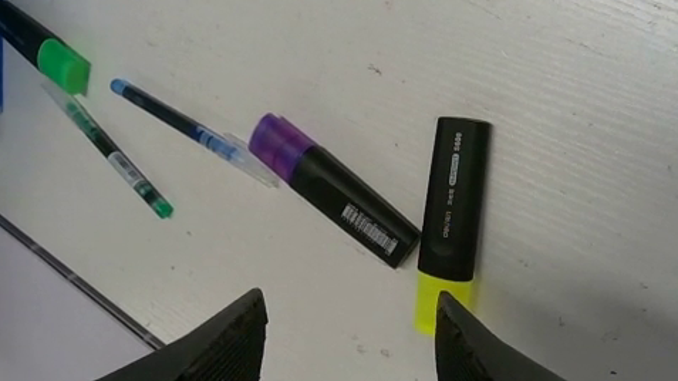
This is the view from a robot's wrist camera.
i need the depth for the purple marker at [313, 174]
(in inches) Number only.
11.2
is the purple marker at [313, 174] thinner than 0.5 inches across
No
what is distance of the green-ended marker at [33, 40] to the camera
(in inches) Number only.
15.0
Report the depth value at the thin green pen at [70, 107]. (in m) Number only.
0.390
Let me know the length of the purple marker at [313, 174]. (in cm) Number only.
10.6
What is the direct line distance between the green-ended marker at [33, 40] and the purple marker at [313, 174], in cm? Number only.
24.8
